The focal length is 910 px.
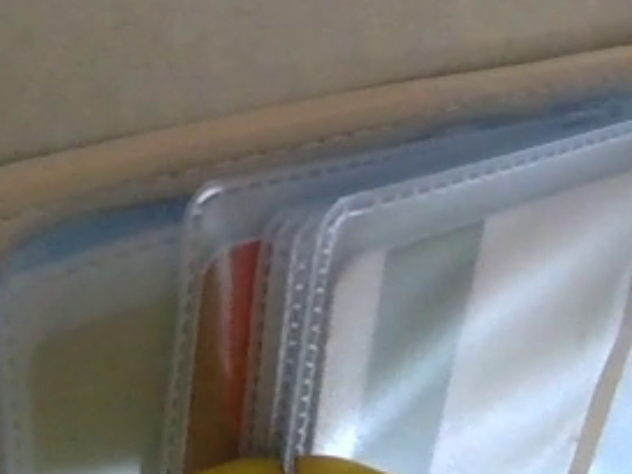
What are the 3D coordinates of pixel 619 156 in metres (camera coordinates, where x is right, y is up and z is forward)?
(0.034, 0.009, 0.103)

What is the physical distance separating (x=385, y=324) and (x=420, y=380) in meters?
0.012

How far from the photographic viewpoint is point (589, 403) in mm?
131

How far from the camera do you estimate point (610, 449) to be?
14.7 centimetres

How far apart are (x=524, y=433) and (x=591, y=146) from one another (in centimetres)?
4.3

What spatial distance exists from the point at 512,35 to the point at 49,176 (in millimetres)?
51

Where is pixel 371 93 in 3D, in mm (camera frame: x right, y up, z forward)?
(5, 14, 89)

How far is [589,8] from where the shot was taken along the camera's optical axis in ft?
0.332

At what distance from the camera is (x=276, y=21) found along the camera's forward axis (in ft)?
0.258

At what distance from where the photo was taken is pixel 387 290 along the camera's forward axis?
0.091 meters

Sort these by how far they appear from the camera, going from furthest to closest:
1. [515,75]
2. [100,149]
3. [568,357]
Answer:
[568,357], [515,75], [100,149]

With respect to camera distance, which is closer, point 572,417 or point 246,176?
point 246,176

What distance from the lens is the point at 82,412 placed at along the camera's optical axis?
84 millimetres

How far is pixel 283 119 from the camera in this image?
0.084 metres

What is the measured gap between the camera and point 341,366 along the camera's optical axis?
9.3 centimetres

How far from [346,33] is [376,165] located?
13 mm

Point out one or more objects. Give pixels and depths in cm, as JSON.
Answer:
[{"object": "white credit card", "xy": [533, 308], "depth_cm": 10.9}]
